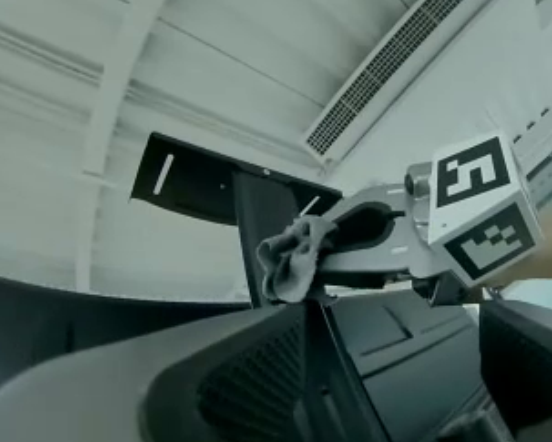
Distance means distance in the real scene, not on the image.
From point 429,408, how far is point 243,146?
5.181 ft

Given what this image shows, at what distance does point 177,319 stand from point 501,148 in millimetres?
346

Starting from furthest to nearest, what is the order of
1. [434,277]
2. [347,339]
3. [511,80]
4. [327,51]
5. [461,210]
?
1. [511,80]
2. [327,51]
3. [347,339]
4. [434,277]
5. [461,210]

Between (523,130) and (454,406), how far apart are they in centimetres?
332.8

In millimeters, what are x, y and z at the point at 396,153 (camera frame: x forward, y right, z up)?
(1521, 705, 404)

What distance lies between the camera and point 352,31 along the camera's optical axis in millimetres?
1154

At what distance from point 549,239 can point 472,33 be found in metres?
1.34

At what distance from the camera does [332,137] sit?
1349mm

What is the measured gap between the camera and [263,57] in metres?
1.24

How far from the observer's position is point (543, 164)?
228.0 centimetres

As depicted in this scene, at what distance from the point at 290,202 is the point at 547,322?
286mm

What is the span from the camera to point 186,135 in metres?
1.54

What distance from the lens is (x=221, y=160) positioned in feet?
1.03

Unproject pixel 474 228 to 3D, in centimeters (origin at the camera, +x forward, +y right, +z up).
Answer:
(12.7, 10.7, -0.8)

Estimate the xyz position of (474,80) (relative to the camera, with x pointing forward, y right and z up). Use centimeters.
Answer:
(112.1, 105.3, 78.5)

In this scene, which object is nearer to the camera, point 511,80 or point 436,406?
point 436,406

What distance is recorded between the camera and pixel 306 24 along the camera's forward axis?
111.7 centimetres

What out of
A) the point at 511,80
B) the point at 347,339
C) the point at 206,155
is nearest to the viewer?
the point at 206,155

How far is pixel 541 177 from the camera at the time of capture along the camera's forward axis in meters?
2.31

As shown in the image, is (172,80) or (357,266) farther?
(172,80)

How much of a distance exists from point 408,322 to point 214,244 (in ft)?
6.22

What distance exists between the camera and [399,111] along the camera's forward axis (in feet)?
4.11

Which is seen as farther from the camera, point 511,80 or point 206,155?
point 511,80
